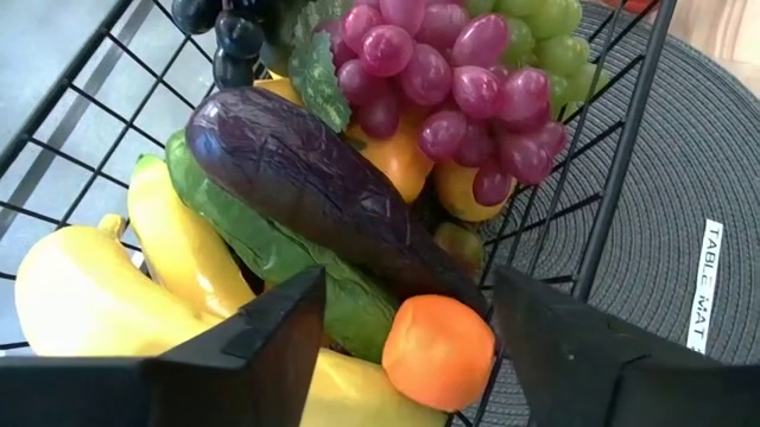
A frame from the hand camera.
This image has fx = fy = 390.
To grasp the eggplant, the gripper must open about 0.036 m.
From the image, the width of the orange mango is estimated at 0.038 m.
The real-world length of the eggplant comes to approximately 0.131 m.
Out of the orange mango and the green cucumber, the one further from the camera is the green cucumber.
